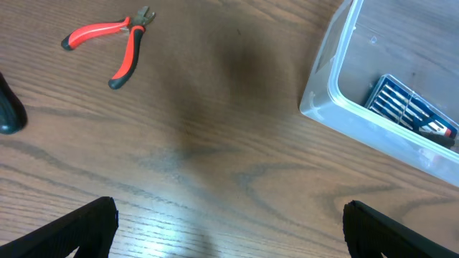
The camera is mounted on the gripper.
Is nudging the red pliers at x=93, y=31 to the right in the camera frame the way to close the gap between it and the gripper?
Yes.
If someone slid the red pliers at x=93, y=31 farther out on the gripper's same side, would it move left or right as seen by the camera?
Left.
